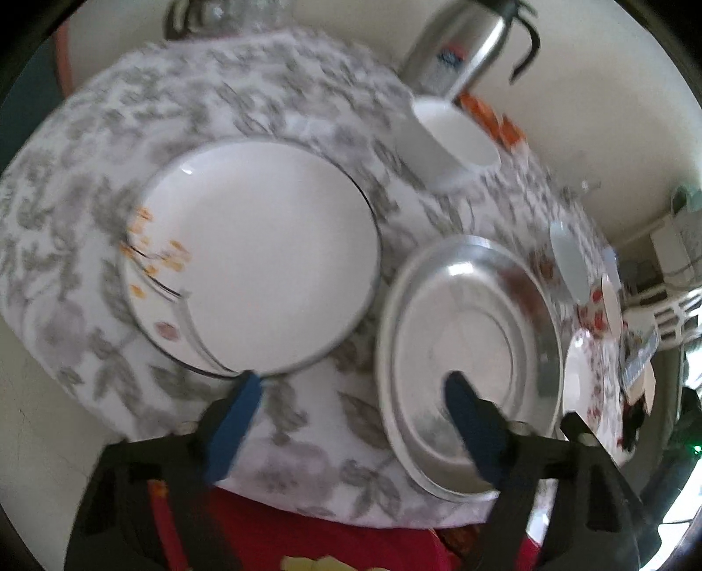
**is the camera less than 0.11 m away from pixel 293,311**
no

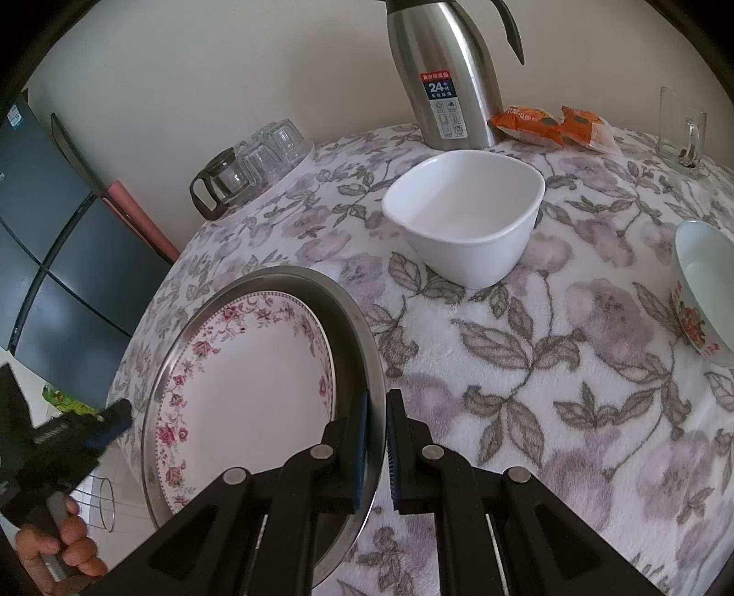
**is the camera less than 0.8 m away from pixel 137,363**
yes

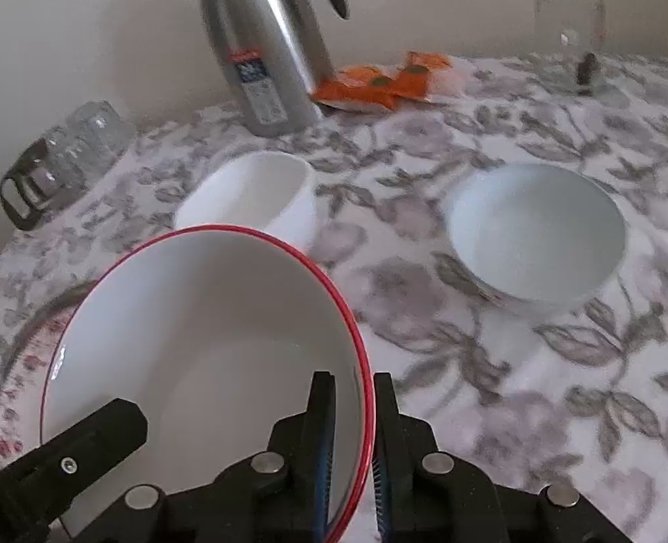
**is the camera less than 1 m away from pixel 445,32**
yes

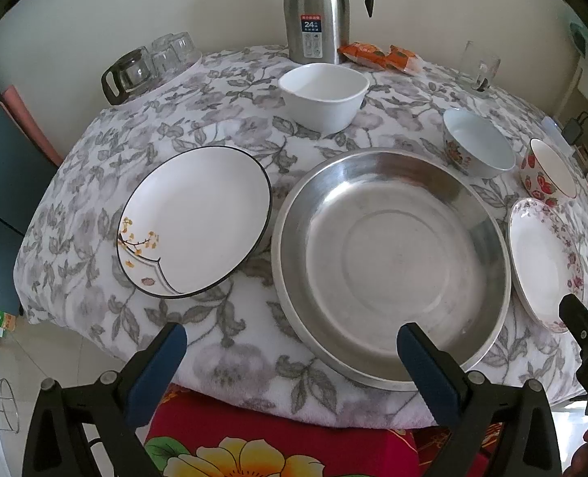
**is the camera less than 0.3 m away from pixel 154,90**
no

